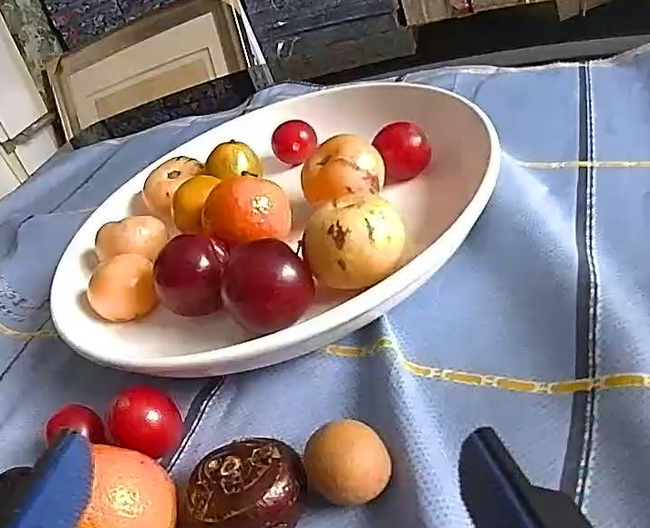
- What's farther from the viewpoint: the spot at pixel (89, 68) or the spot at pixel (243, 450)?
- The spot at pixel (89, 68)
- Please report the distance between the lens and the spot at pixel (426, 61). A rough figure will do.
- 134 centimetres
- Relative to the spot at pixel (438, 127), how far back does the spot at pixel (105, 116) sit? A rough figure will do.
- 118 centimetres
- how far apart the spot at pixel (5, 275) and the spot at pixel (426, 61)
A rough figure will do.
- 119 centimetres
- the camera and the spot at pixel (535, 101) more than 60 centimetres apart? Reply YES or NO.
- NO
